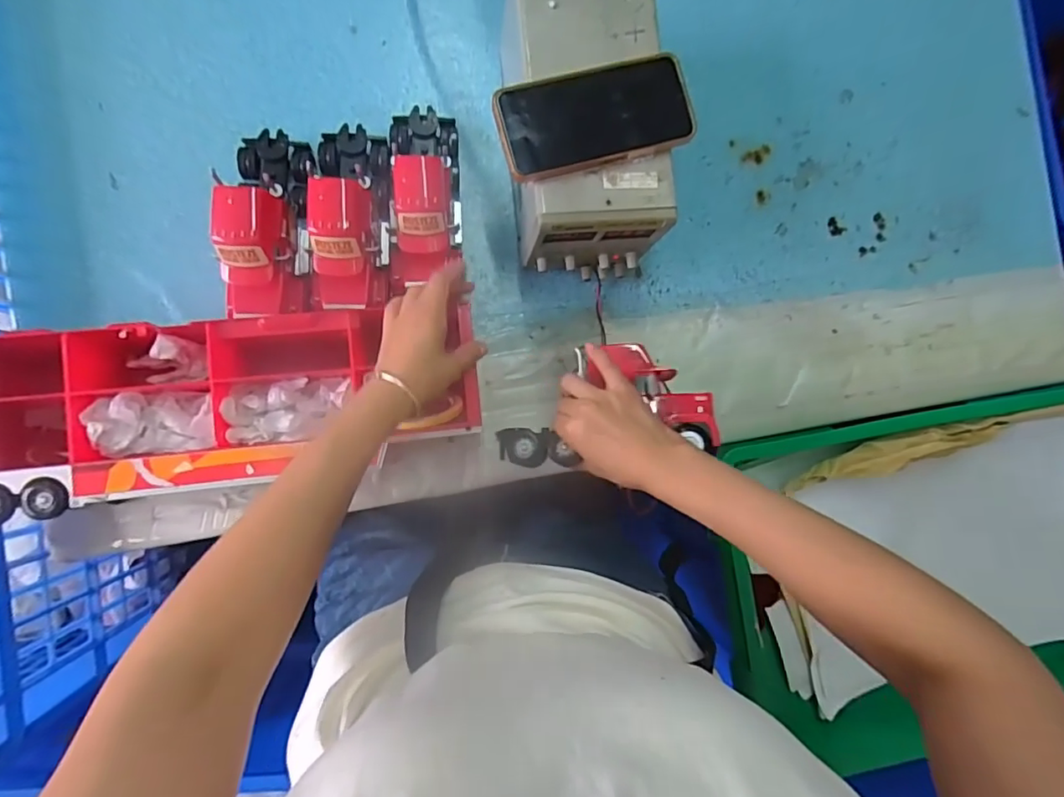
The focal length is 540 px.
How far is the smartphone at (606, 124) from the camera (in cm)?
45.7
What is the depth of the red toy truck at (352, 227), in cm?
53.8
